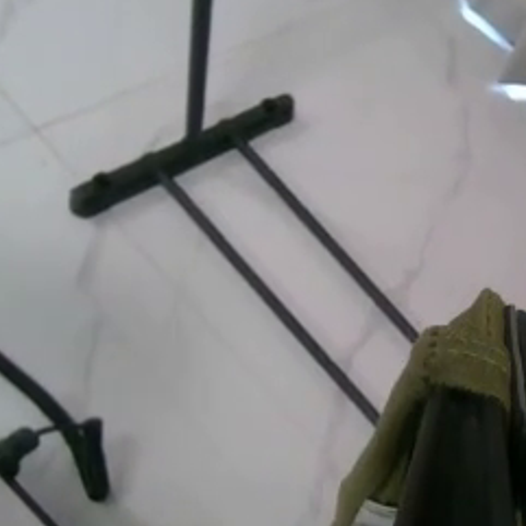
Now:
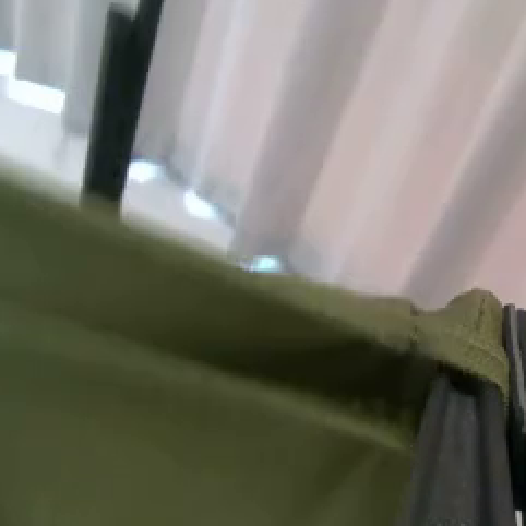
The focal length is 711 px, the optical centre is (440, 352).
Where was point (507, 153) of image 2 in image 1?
out of view
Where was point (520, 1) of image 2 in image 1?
out of view
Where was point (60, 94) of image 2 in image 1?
out of view
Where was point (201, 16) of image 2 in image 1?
out of view
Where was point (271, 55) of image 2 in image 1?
out of view
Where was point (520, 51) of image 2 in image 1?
out of view
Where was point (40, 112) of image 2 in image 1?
out of view
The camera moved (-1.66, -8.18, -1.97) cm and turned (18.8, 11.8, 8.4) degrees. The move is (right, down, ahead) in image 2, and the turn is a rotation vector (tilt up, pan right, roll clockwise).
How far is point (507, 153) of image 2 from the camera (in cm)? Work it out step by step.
In image 1: out of view, so can't triangulate
Estimated depth ≈ 127.8 cm
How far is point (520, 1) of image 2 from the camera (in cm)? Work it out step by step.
In image 1: out of view, so can't triangulate
Estimated depth ≈ 114.0 cm
